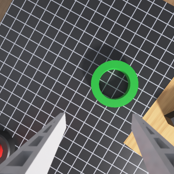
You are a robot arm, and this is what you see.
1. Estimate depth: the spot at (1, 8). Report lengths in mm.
about 1266 mm
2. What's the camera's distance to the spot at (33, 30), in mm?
about 326 mm
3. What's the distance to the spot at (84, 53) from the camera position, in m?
about 0.309 m
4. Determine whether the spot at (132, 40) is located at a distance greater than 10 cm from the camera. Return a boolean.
true
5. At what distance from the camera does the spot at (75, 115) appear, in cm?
about 31.3 cm
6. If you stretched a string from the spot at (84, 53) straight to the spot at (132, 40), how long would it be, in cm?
about 13.1 cm
